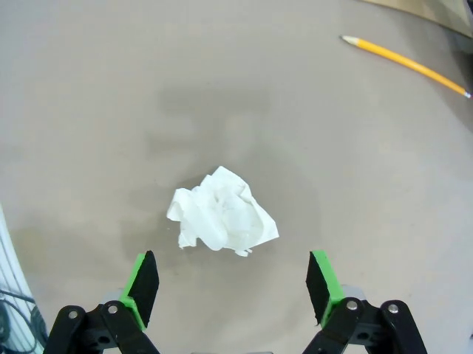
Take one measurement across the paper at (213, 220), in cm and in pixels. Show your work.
Actual span ≈ 5.9 cm
Edges: (178, 240), (254, 199)
Span in pixels = √((254 - 178)² + (240 - 199)²) = 86 px
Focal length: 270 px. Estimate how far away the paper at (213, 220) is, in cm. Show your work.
Depth = focal length × actual span / span in pixels = 270 × 5.9 / 86 = 18.5 cm
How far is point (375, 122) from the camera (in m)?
0.201
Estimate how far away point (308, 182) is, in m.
0.203
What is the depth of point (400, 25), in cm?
19.0
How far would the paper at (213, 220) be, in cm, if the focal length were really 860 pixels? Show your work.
Depth = focal length × actual span / span in pixels = 860 × 5.9 / 86 = 59.0 cm
